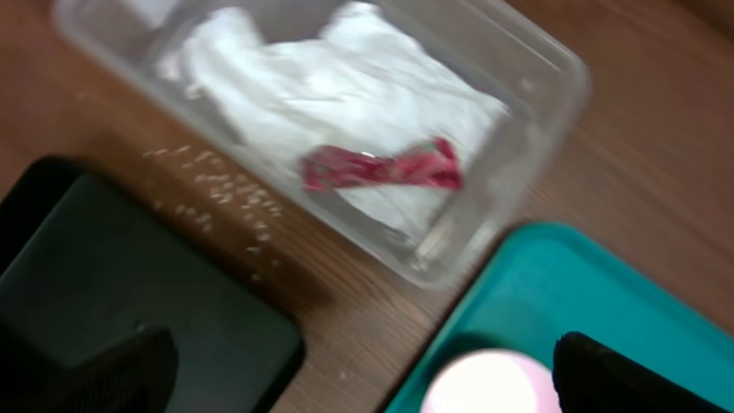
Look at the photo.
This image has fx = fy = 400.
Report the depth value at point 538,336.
That's 34.9 centimetres.
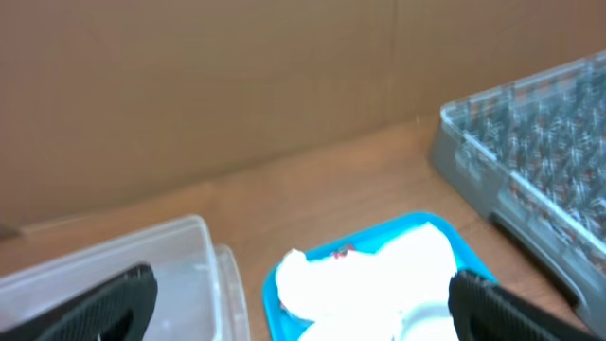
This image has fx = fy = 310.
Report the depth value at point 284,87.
That's 52.6 centimetres.
